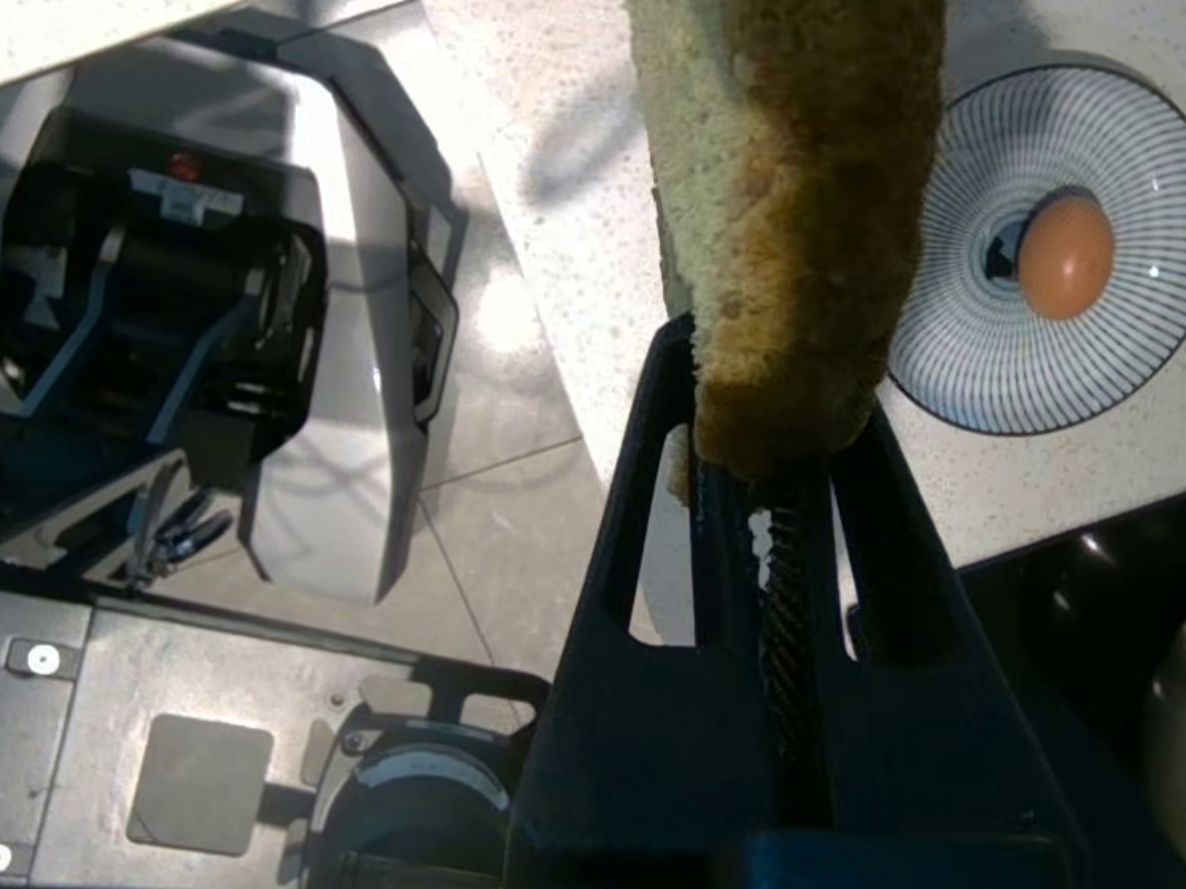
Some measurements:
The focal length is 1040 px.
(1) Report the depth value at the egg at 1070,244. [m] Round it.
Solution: 0.47
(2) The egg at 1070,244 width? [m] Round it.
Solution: 0.04
